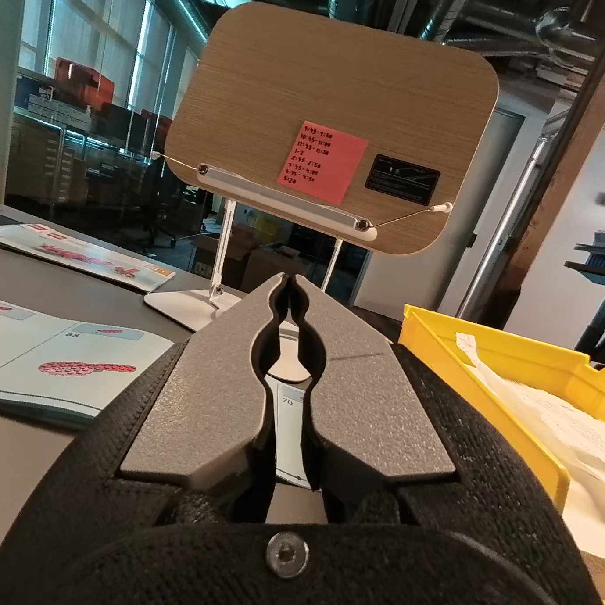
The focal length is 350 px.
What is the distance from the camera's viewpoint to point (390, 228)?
378 millimetres

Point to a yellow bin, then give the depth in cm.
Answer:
(508, 362), 40.6 cm

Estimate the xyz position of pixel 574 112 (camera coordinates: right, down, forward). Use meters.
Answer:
(1.831, -1.274, 2.493)

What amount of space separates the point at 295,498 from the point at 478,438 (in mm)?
172

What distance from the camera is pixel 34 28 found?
3.289 meters

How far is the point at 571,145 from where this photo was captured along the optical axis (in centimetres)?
245.5

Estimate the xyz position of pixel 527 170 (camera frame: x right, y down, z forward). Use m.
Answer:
(2.346, -1.373, 3.827)

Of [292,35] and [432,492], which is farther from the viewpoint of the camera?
[292,35]

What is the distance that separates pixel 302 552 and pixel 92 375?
236 millimetres

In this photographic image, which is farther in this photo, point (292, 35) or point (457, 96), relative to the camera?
point (292, 35)

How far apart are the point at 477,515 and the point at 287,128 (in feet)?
1.388

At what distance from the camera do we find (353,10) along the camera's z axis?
3591mm

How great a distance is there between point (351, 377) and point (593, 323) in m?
2.458

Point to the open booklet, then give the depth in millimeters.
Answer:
(6, 352), 239 millimeters

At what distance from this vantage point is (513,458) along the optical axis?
0.068 m

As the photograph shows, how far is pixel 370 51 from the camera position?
40.6 cm

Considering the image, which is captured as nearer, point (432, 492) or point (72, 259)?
point (432, 492)

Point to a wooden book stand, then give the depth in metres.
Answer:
(330, 129), 0.402 metres

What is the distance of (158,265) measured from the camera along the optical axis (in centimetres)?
57.5

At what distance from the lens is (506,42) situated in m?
3.065
